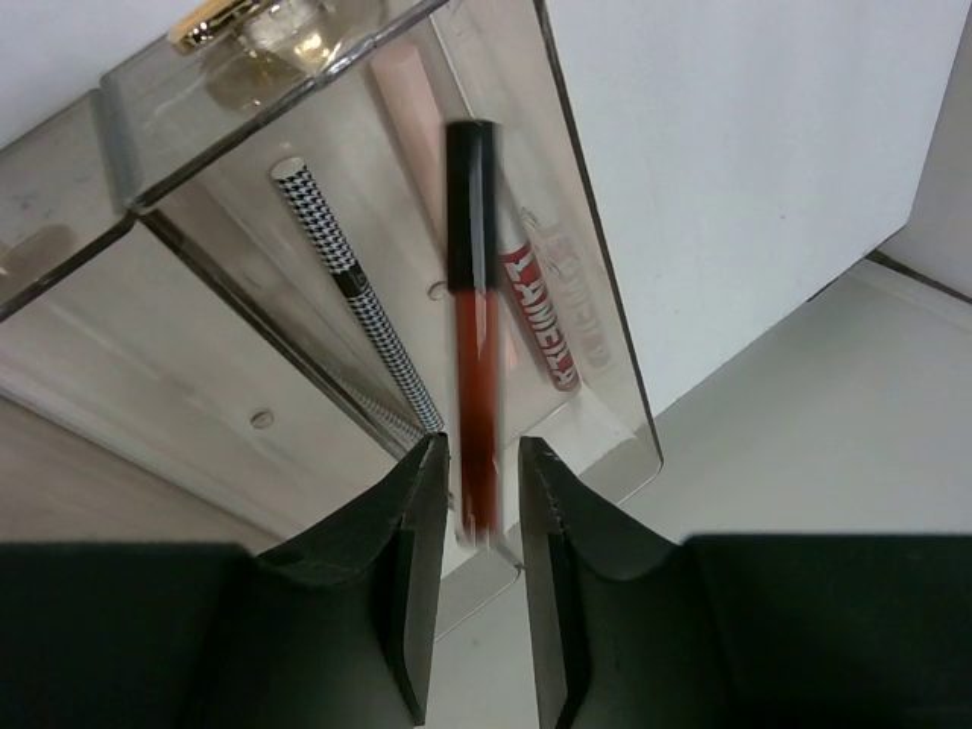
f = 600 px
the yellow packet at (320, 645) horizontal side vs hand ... not in this picture
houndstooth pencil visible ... yes
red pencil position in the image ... (471, 306)
